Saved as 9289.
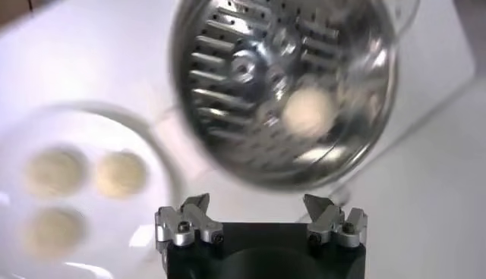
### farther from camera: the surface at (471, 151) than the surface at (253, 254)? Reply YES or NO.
YES

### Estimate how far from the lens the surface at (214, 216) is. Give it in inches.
19.7in

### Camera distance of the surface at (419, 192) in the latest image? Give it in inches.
24.1in

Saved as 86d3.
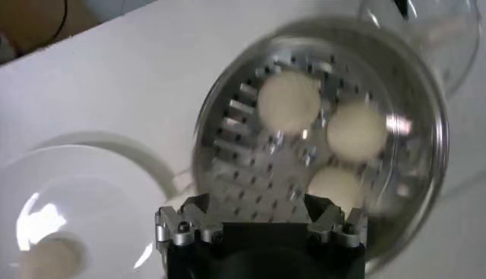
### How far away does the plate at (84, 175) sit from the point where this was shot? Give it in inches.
16.3in

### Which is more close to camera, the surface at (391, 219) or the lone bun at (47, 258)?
the surface at (391, 219)

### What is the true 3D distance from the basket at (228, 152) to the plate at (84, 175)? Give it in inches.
10.7in

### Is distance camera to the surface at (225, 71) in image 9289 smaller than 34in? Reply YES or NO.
YES

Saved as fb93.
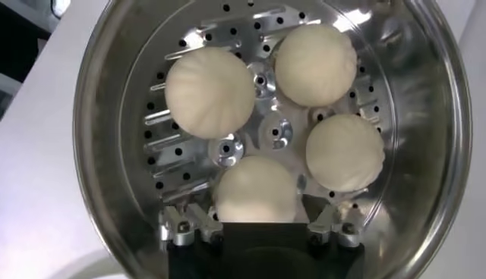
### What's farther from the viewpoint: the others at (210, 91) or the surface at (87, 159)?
the others at (210, 91)

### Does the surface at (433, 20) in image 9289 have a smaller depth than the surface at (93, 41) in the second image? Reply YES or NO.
NO

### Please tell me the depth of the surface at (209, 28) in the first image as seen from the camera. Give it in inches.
13.4in

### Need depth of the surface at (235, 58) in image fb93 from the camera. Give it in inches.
7.7in

